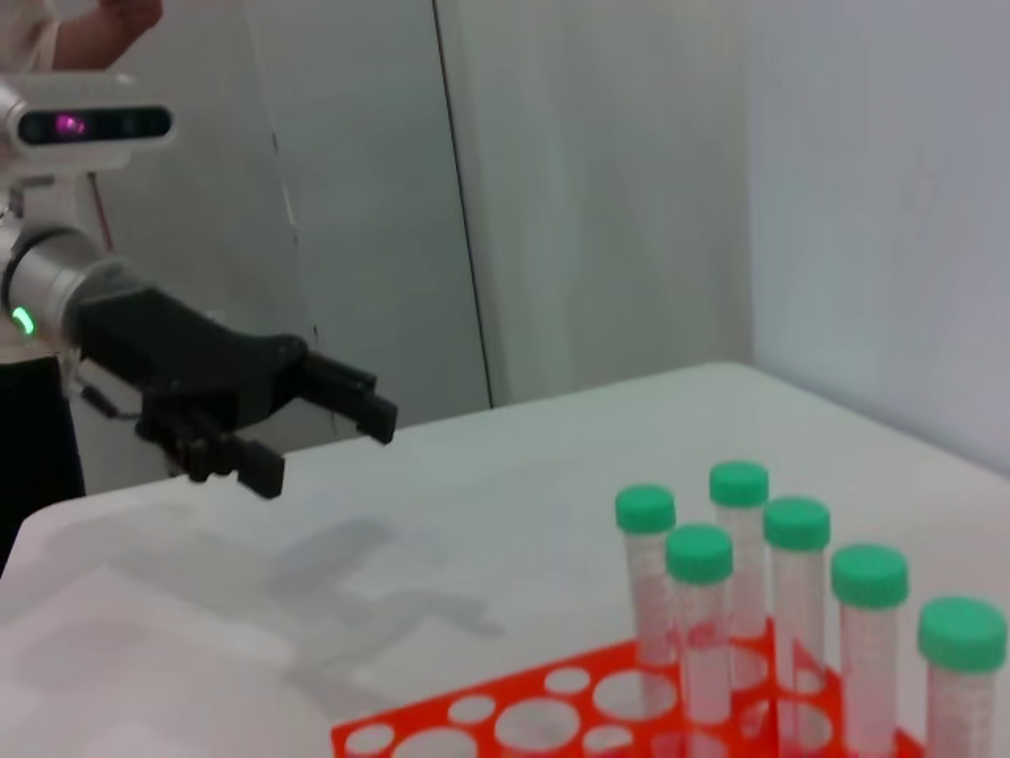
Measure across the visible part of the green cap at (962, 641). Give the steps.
Physical size ≈ 2.1 cm
Edges: (962, 599), (962, 673)
Size in pixels = 673 - 599 = 74 px
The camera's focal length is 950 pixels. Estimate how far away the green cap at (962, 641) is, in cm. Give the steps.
Depth = focal length * physical size / size in pixels = 950 * 2.1 / 74 = 27.0 cm
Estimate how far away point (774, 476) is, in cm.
64.6
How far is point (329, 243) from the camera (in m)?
1.76
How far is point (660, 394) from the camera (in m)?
0.83
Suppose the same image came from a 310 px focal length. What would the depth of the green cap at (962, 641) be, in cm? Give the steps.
Depth = focal length * physical size / size in pixels = 310 * 2.1 / 74 = 8.8 cm
